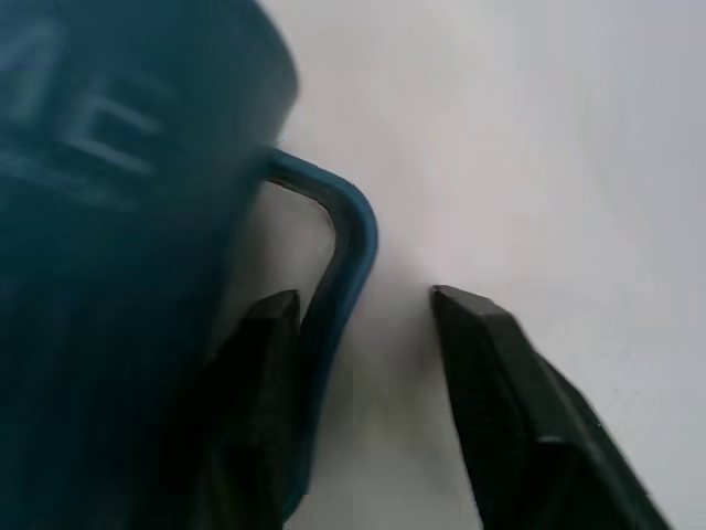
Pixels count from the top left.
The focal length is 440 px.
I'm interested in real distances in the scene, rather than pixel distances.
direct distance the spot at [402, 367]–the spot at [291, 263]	0.034 m
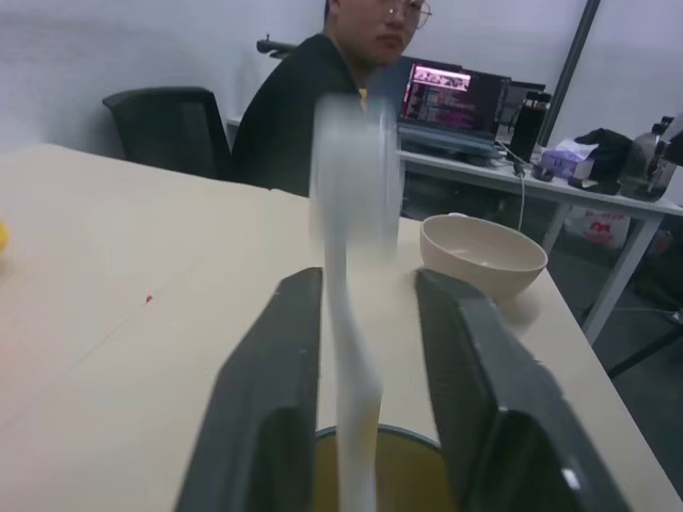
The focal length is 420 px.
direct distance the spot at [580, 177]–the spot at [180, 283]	1.125 m
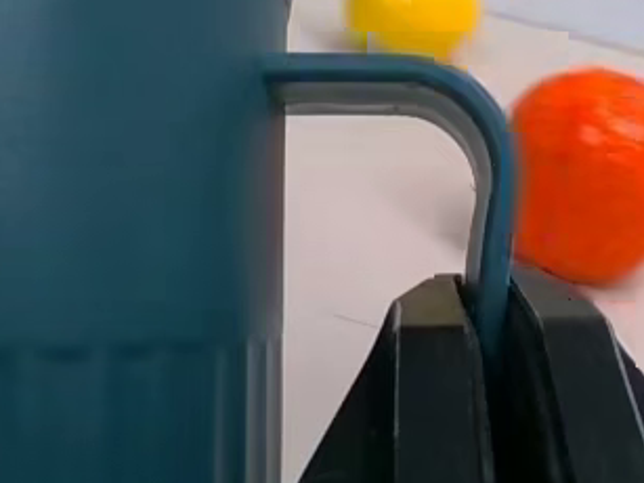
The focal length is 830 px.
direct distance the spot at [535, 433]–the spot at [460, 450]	0.007 m
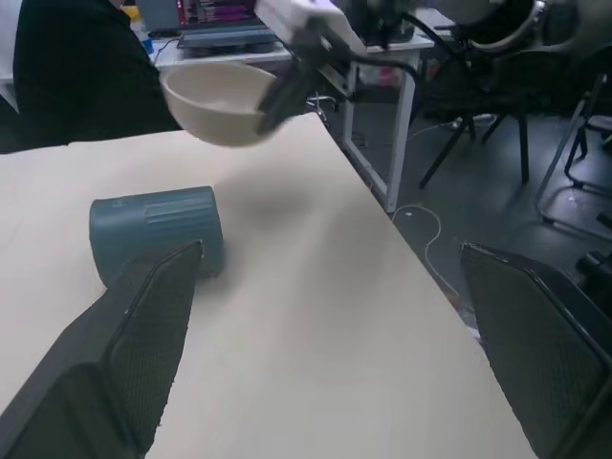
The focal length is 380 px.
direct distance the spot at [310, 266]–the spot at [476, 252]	0.272 m
